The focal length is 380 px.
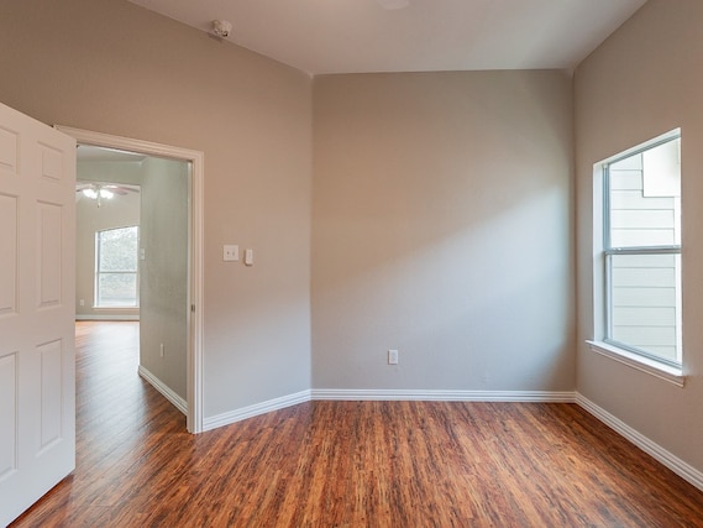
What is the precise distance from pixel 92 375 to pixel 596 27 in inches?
228

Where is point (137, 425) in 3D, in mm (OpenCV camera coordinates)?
(-1654, 1251, 2909)

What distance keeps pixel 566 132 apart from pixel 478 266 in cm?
141

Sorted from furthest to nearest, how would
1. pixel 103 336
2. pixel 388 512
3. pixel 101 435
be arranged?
pixel 103 336
pixel 101 435
pixel 388 512

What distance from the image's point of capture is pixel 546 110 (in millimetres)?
3380

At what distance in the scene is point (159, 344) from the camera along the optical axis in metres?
3.79

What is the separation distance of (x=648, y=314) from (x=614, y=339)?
0.38 m

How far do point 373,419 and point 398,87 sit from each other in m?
2.87

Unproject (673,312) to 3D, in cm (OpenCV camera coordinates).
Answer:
(210, 31, 249)

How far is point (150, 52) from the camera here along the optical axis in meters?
2.58

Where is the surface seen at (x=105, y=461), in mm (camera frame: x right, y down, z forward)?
(-1561, 1254, 2384)

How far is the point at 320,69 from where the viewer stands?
3358 millimetres

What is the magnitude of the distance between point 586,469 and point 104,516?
2684mm

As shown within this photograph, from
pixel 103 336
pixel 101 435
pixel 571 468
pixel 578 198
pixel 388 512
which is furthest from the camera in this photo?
pixel 103 336

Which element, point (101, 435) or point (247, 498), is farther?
point (101, 435)

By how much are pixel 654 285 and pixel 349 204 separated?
2368mm

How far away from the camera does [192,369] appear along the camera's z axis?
2.79m

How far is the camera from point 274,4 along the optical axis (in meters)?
2.52

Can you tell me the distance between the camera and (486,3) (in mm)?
2510

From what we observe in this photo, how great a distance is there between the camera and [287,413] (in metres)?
3.14

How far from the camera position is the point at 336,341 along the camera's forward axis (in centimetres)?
346

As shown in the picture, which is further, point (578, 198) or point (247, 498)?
point (578, 198)

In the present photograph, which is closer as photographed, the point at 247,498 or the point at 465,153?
the point at 247,498
